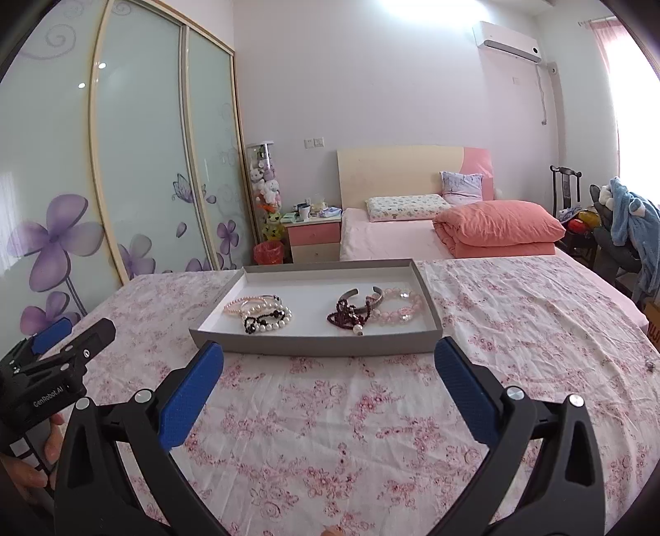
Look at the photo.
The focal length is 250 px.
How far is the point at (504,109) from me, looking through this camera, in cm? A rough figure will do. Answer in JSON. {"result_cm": 175}
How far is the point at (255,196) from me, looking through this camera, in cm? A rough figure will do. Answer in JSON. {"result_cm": 216}
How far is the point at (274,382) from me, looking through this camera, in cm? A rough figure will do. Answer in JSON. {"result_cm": 26}
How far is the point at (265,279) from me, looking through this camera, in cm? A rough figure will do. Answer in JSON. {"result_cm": 48}
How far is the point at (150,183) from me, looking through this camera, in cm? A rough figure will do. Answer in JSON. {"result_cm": 106}
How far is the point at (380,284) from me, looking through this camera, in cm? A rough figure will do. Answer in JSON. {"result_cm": 43}
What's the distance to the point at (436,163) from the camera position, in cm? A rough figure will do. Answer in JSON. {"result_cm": 202}
